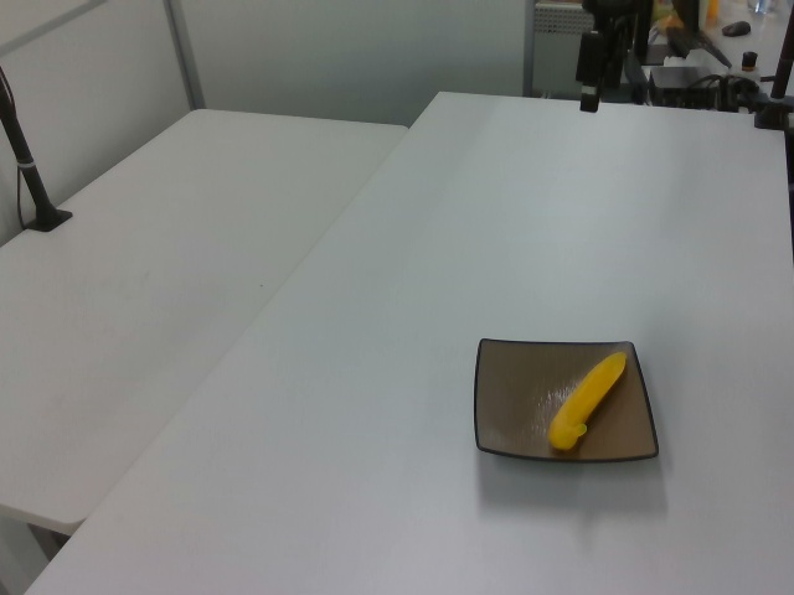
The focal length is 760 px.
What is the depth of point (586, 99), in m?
0.947
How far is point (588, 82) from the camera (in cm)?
91.8
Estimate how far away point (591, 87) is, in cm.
93.5
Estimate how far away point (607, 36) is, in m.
0.908
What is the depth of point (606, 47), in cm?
92.3
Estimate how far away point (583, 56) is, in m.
0.904
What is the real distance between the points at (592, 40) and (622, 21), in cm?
8.0
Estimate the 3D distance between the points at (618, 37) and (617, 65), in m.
0.087
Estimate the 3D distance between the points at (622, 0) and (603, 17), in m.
0.028
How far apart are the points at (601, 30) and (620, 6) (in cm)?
3.4
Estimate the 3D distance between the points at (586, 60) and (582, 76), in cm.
2.0
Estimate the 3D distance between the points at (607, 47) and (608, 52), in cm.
1.0
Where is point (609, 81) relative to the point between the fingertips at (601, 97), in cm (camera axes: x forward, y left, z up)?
2.7, -1.9, 2.9
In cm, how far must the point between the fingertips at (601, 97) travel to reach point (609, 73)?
4.6
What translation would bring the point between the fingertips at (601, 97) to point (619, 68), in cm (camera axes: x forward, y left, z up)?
1.1, -2.8, 4.1
